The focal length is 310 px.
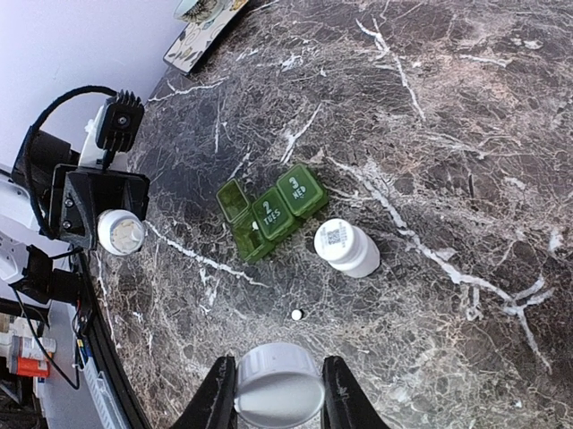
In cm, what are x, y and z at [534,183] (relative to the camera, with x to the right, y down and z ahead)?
(16.6, -2.0, 15.0)

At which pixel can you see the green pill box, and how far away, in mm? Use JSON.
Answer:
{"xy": [273, 210], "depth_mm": 244}

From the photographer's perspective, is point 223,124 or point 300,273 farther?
point 223,124

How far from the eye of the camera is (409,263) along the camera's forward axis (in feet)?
0.624

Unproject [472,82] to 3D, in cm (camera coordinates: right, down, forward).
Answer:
(15.4, -10.5, 19.4)

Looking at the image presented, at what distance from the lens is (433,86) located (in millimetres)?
215

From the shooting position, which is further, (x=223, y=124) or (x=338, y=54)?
(x=223, y=124)

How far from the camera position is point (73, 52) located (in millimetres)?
491

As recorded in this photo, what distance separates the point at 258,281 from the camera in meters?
0.263

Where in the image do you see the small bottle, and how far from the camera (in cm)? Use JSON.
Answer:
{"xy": [347, 248], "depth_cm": 16.7}

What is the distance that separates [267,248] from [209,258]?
0.289 ft

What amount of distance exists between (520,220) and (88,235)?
11.82 inches

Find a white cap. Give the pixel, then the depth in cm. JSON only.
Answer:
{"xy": [279, 391], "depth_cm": 8.0}

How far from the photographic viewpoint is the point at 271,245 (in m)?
0.252

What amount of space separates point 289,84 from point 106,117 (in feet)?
0.648

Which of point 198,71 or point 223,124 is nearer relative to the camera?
point 223,124

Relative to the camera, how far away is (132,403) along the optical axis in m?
0.322

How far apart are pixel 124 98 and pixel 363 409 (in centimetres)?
26.4

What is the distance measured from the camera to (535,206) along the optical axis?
5.77 inches

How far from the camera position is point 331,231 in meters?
0.177
